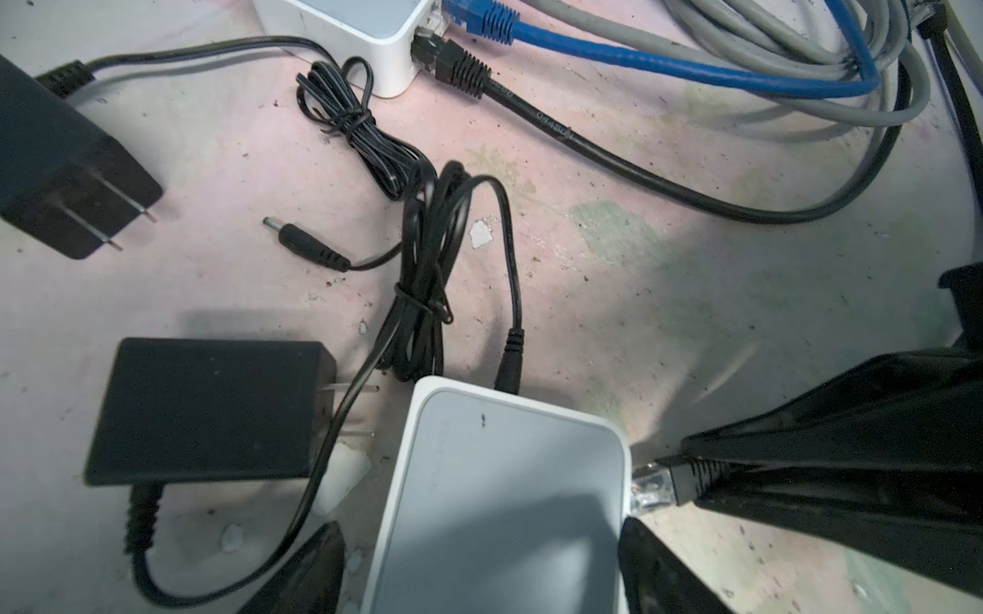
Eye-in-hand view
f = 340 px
<question>how far sideways is the black power adapter at x=77, y=188 from the tool tip</question>
<answer>Probably 12.0 cm left.</answer>
<question>Depth estimate for the black power adapter at x=77, y=188, please.</question>
<answer>Around 10.4 cm.</answer>
<question>In the eye-in-hand camera, how far vertically is the black power adapter at x=77, y=188 from the gripper's approach line?</question>
<answer>Should be 7.9 cm up.</answer>
